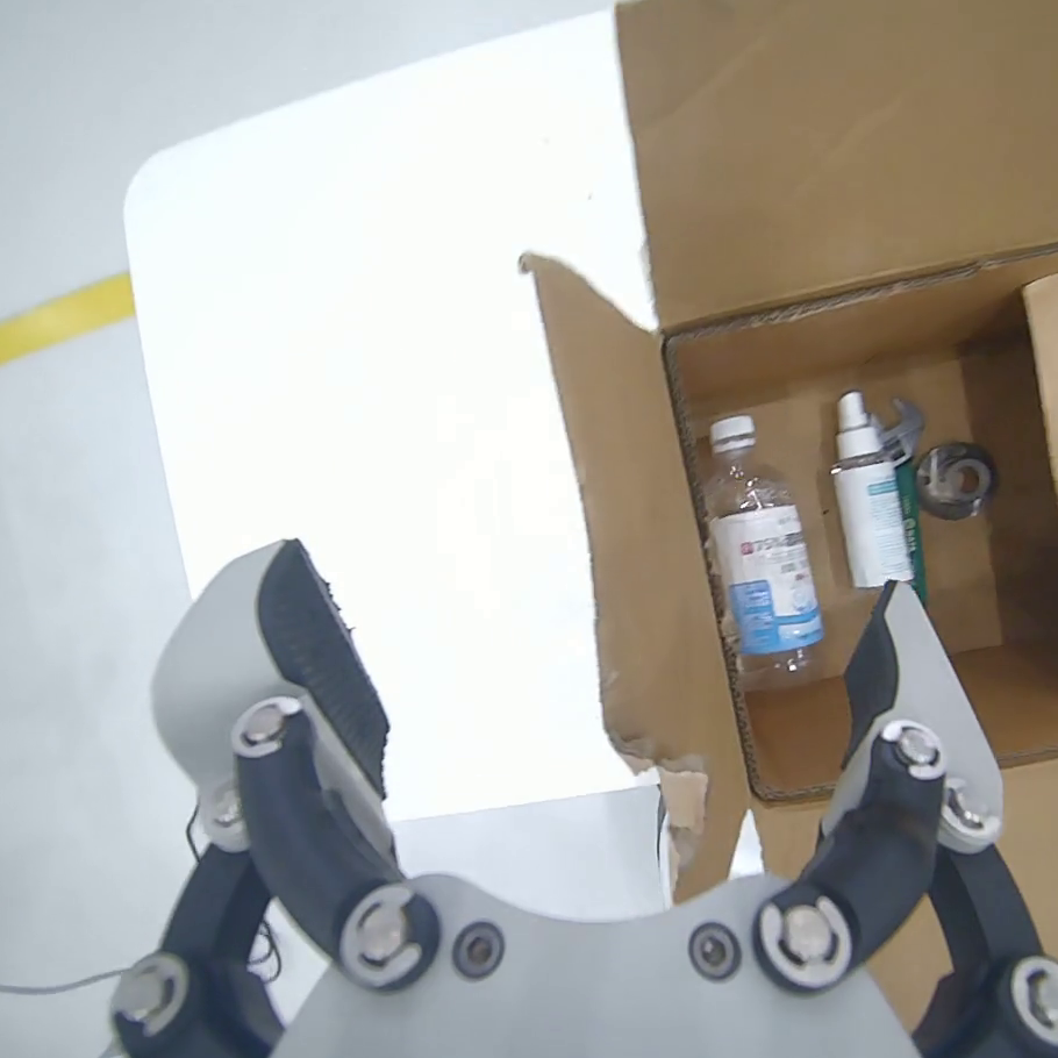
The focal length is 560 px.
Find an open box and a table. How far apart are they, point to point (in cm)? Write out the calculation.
Open box: pixel (927, 170), depth: about 20.7 cm
Table: pixel (343, 348), depth: about 43.2 cm
Gap in the image plane: about 33.0 cm
Depth gap = 43.2 - 20.7 = 22.5 cm
Distance = sqrt(gap in the image plane^2 + depth gap^2) = sqrt(33.0^2 + 22.5^2) = 39.9 cm
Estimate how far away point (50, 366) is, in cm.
109.5
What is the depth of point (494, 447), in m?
0.424
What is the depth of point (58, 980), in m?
1.154
